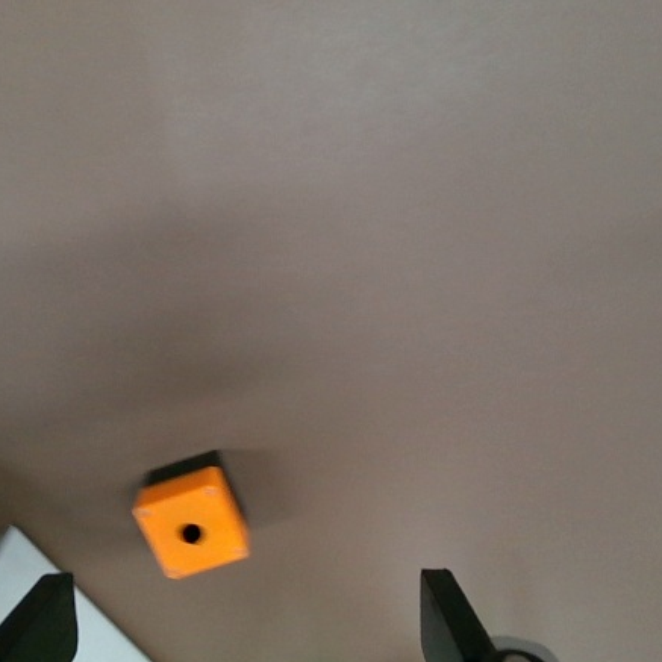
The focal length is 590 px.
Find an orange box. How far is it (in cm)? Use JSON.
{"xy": [187, 514], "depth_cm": 49.1}
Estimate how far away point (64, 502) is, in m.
0.55
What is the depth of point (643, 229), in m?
0.49
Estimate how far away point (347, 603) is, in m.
0.61
